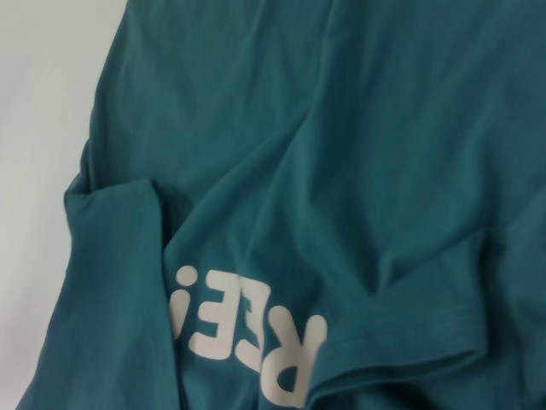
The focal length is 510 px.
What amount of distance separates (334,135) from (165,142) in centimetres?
15.4

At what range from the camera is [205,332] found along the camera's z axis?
329 mm

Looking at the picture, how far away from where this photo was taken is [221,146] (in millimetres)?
361

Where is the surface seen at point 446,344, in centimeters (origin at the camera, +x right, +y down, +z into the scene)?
(7.1, 5.8, 22.1)

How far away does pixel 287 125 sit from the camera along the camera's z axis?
1.074ft

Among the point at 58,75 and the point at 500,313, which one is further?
the point at 58,75

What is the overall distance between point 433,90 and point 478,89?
0.077 feet

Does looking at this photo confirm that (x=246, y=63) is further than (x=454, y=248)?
Yes

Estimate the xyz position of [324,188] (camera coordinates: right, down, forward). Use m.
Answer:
(0.026, -0.011, 0.292)

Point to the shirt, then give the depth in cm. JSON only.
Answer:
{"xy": [341, 154], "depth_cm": 29.6}

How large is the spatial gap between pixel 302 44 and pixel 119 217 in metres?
0.178

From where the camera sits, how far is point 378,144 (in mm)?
290

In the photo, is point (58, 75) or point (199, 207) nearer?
point (199, 207)

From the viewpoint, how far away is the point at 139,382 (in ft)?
1.090

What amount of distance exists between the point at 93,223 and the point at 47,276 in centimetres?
9.8

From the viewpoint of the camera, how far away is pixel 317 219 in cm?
28.7

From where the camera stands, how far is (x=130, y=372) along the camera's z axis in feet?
1.103

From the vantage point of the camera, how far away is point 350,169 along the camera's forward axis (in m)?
0.292
